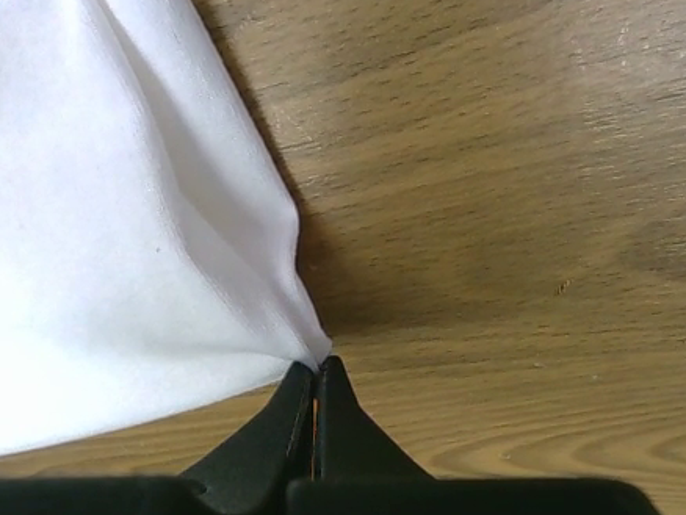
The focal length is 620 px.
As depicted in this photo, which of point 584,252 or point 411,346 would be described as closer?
point 584,252

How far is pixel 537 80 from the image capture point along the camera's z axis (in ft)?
0.368

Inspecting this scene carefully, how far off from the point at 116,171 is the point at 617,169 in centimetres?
10.2

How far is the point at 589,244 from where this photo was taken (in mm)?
131

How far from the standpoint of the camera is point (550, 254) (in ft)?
0.438

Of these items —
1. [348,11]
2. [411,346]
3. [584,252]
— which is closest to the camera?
[348,11]

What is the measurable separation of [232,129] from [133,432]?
0.123 meters

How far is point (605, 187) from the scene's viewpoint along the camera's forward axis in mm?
122

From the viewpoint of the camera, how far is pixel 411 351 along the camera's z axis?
158 millimetres

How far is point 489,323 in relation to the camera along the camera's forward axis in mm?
148

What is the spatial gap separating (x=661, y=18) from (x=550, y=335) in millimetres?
73

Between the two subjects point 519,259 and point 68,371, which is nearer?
point 519,259

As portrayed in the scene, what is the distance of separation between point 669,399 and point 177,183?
13.1 cm

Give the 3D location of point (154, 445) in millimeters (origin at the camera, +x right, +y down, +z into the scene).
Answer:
(-63, 63, 203)

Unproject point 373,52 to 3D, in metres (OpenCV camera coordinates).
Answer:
(0.006, -0.037, 0.114)

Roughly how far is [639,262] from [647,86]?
3.9 cm

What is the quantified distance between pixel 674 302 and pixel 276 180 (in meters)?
0.092

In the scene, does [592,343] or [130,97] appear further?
[592,343]

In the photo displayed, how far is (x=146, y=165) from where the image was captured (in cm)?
12.9

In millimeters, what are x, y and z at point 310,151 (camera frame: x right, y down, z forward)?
(-7, -22, 128)

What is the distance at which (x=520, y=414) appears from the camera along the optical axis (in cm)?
16.5

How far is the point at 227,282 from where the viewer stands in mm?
142

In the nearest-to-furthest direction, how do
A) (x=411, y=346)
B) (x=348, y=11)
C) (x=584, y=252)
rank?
(x=348, y=11) < (x=584, y=252) < (x=411, y=346)
